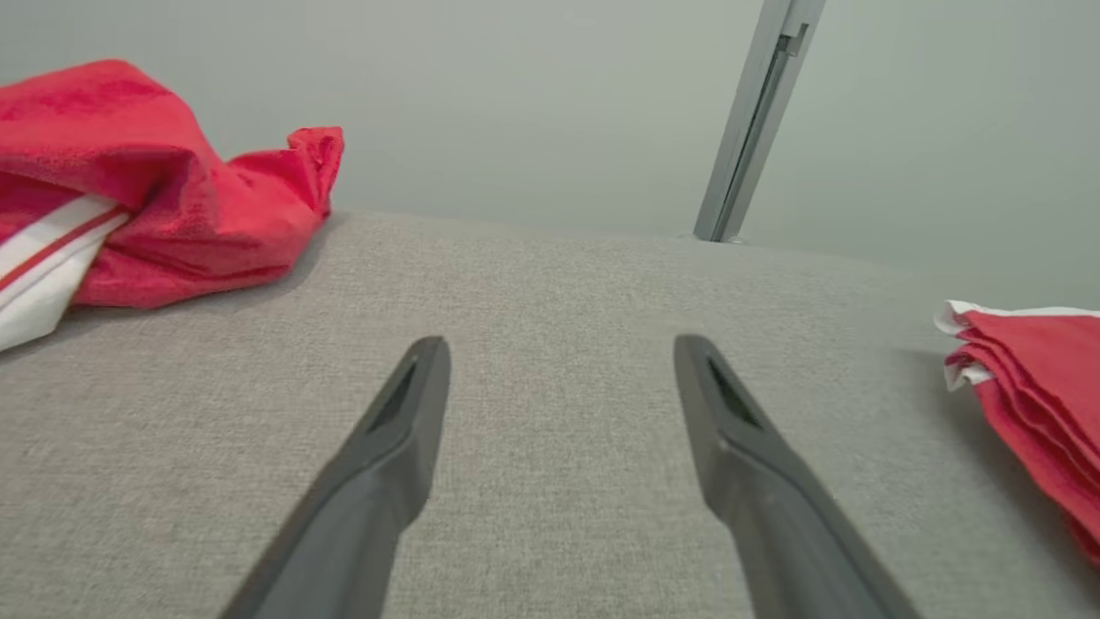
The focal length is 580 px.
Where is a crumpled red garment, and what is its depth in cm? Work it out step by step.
Location: (54, 193)
Edge pixels: (43, 75), (111, 306)
Span in the image = sqrt((111 - 43)^2 + (306 - 75)^2) = 241 px
Actual span: about 9.7 cm
Distance from the camera = focal length * actual span / span in the image = 580 * 9.7 / 241 = 23.3 cm
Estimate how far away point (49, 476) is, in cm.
17.5
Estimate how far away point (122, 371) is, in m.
0.22
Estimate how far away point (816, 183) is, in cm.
72.0
